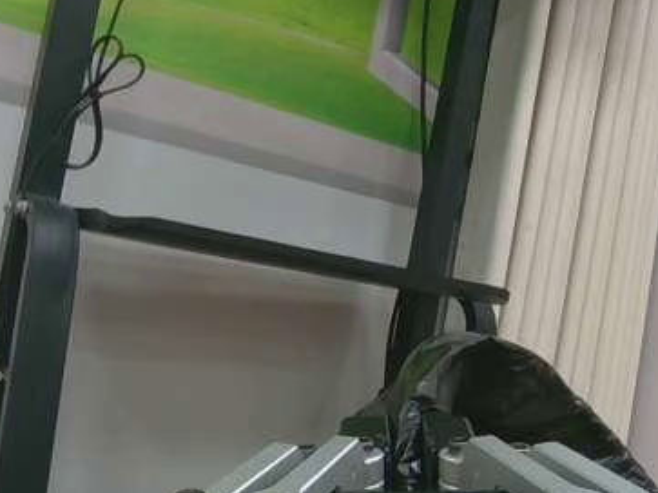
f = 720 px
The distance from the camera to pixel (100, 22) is 87.1 cm.
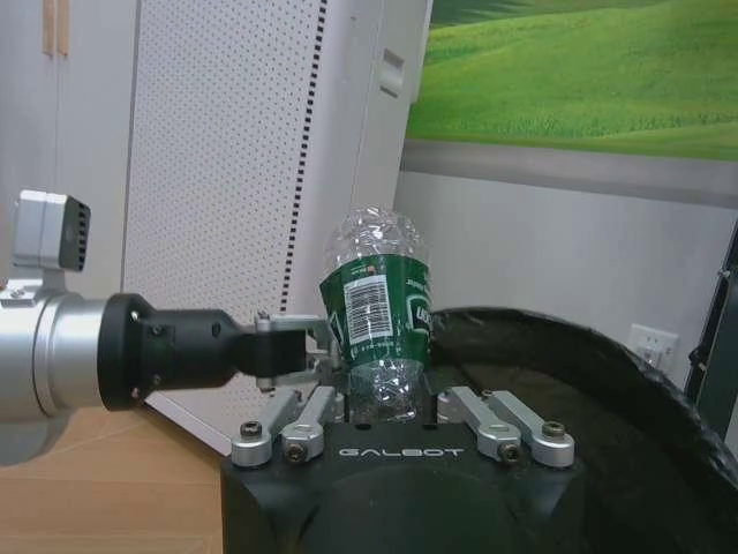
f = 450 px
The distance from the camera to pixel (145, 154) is 99.8 cm.
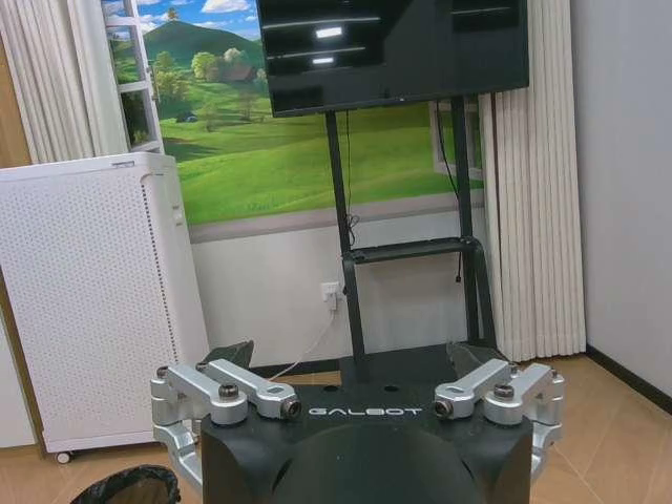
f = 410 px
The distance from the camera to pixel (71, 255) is 135.7 cm.
